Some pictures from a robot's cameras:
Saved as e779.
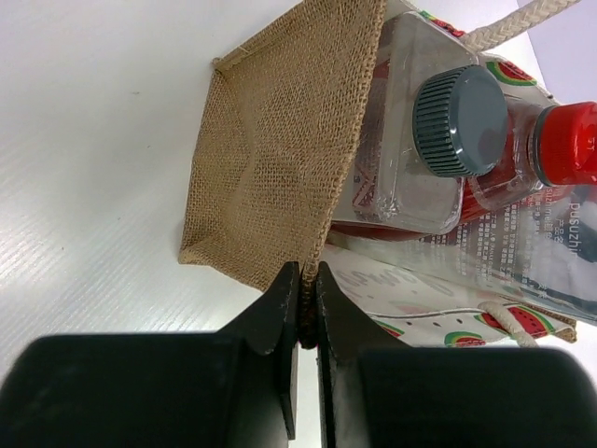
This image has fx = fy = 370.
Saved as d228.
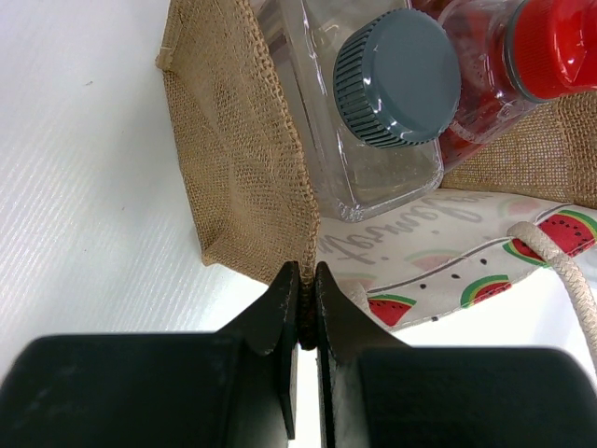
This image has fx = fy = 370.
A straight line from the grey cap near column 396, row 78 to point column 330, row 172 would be 2.0 inches long.
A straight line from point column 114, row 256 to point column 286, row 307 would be 7.0 inches long.
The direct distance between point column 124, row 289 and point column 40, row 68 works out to 5.5 inches.
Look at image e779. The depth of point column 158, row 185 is 9.1 inches.
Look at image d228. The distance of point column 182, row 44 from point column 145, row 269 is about 5.5 inches.
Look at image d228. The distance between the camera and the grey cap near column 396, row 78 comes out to 3.8 inches.
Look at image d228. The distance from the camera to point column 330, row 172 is 5.6 inches.
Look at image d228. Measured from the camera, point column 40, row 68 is 8.2 inches away.
